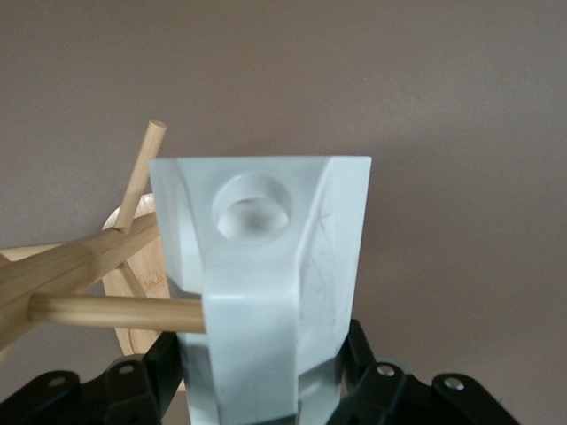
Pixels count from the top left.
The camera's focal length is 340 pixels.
[request] Point x=306, y=392 — depth? Give it in m. Tell me briefly.
[reply] About 0.136 m from the camera.
[request] Could you check if point x=23, y=345 is closer to the camera than 0.6 m? Reply YES or NO.
[reply] YES
[request] I need the actual distance from point x=384, y=173 to point x=306, y=392, not the on-screen one. Give it in m. Tell me briefly.
[reply] Just about 0.310 m.
[request] What distance separates point x=384, y=173 from the camera? Give it in m. Tell me briefly.
[reply] It's about 0.401 m away.
